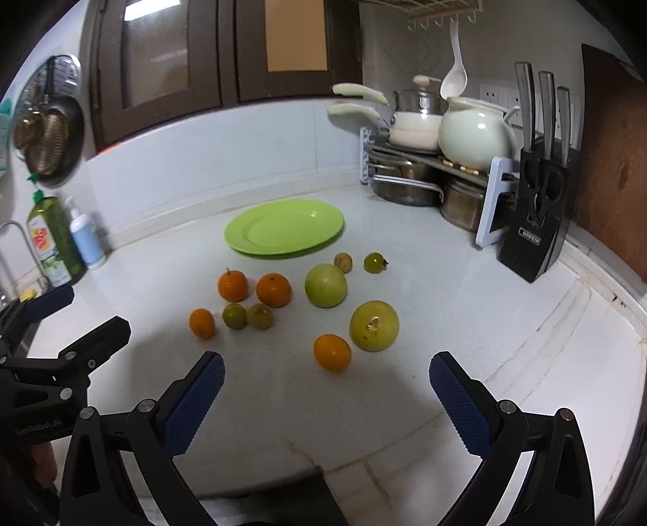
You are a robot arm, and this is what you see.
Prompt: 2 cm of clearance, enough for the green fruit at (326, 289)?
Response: No.

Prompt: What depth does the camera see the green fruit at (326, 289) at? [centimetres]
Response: The depth of the green fruit at (326, 289) is 27.1 cm.

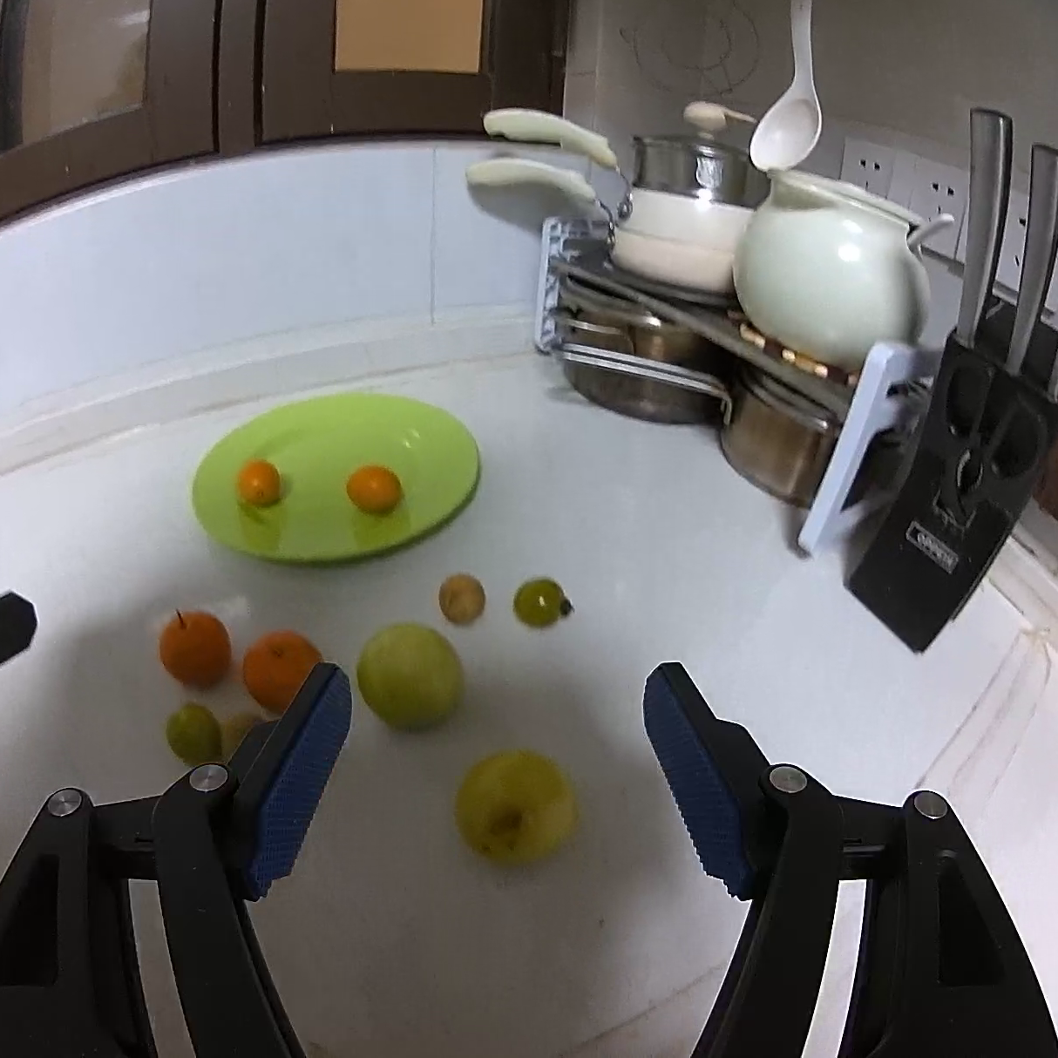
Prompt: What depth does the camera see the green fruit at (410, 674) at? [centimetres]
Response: The depth of the green fruit at (410, 674) is 22.5 cm.

